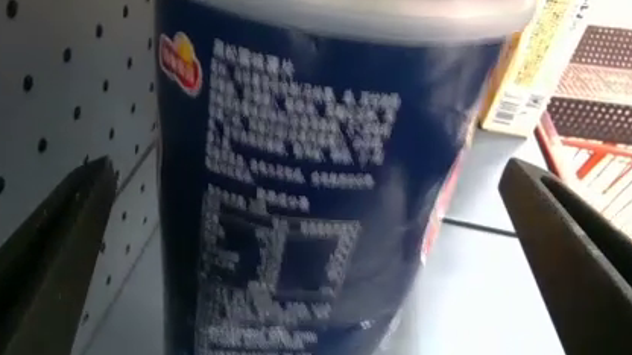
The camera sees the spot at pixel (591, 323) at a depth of 9cm.
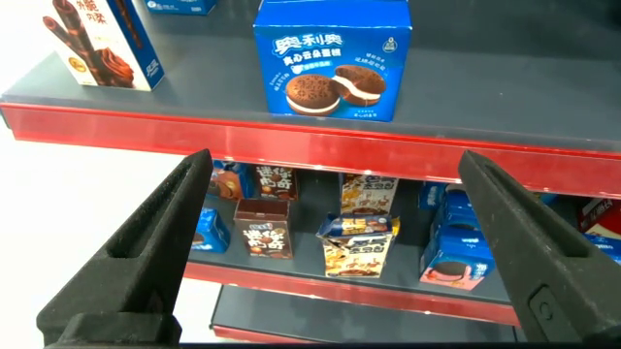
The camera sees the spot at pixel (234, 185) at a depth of 66cm.
